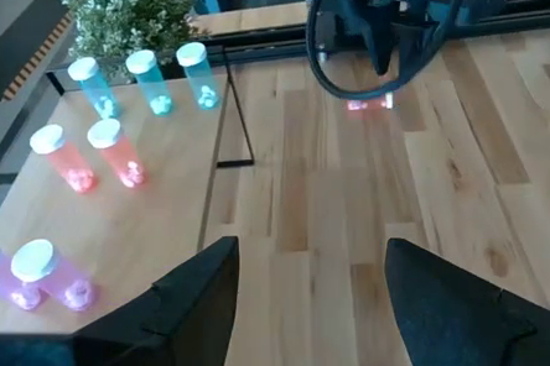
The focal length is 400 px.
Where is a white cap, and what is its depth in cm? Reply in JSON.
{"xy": [35, 260], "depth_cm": 24.3}
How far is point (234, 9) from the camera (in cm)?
217.2
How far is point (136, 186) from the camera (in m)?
0.353
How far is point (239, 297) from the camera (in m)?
0.433
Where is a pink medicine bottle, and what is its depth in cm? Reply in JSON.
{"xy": [109, 140], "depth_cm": 30.8}
